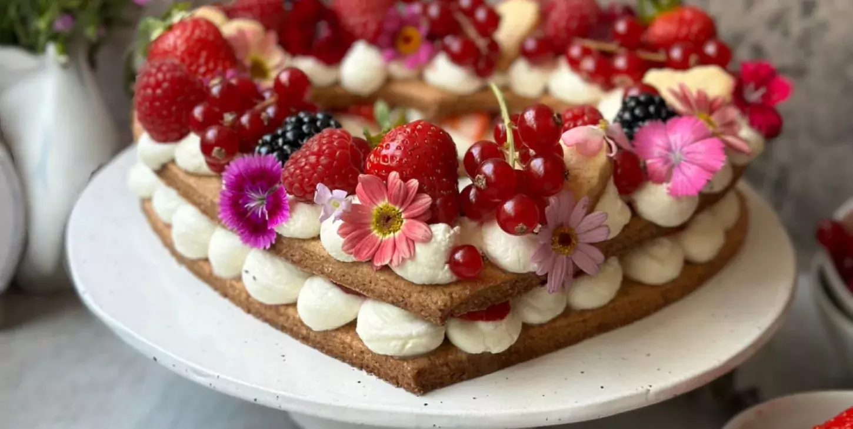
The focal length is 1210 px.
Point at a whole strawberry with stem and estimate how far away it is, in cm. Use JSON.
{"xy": [418, 158], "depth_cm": 33.5}
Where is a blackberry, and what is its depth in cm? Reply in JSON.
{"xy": [294, 134], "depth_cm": 36.7}
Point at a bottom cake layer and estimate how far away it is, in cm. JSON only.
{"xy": [449, 355], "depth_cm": 34.9}
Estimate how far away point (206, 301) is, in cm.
38.8
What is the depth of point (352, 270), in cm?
34.5
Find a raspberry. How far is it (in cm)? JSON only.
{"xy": [166, 99], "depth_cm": 38.6}
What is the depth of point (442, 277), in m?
0.334
